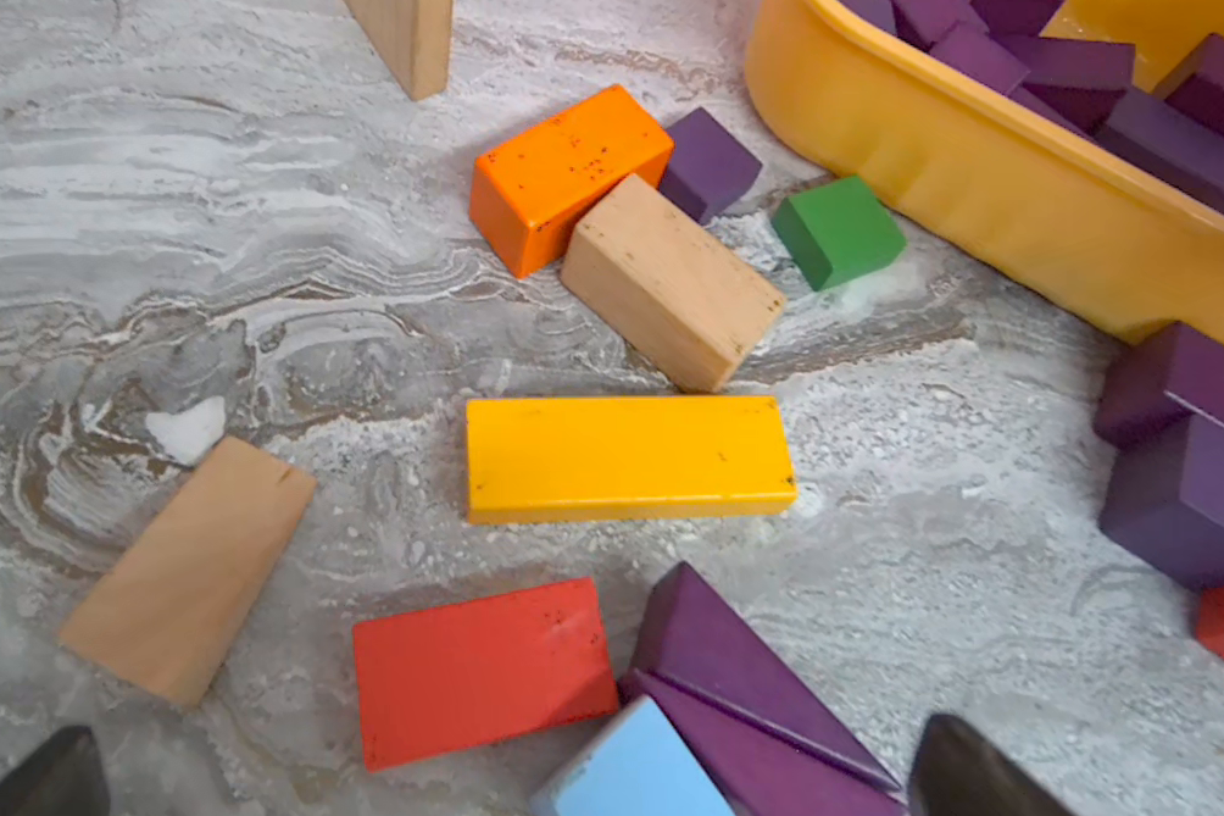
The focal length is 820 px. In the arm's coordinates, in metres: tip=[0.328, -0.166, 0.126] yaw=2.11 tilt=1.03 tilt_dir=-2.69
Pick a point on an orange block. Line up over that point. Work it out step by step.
Orange block: at (568, 170)
Spot straight below the gripper: (446, 797)
Error right in the picture ≈ 0.030 m
Error up in the picture ≈ 0.155 m
Picture right, in the arm's axes = (cos(yaw), sin(yaw)) = (cos(2.11), sin(2.11)) = (-0.513, 0.858)
Picture up, in the arm's axes = (-sin(yaw), cos(yaw)) = (-0.858, -0.513)
Move = error right * picture right + error up * picture up = 0.030 * (-0.513, 0.858) + 0.155 * (-0.858, -0.513) = (-0.148, -0.054) m
Goal = tip + move = (0.328, -0.166) + (-0.148, -0.054) = (0.180, -0.220) m
Distance to move = sqrt((-0.148)^2 + (-0.054)^2) = 0.158 m
Lined up before moving (within 0.02 m)? 0.158 >= 0.02, so no
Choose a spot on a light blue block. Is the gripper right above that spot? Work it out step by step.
Light blue block: at (629, 809)
Spot straight below the gripper: (446, 797)
Error right in the picture ≈ 0.037 m
Error up in the picture ≈ -0.003 m
Picture right, in the arm's axes = (cos(yaw), sin(yaw)) = (cos(2.11), sin(2.11)) = (-0.513, 0.858)
Picture up, in the arm's axes = (-sin(yaw), cos(yaw)) = (-0.858, -0.513)
Move = error right * picture right + error up * picture up = 0.037 * (-0.513, 0.858) + (-0.003) * (-0.858, -0.513) = (-0.016, 0.033) m
Goal = tip + move = (0.328, -0.166) + (-0.016, 0.033) = (0.312, -0.133) m
Distance to move = sqrt((-0.016)^2 + 0.033^2) = 0.037 m
Lined up (within 0.02 m)? 0.037 >= 0.02, so no
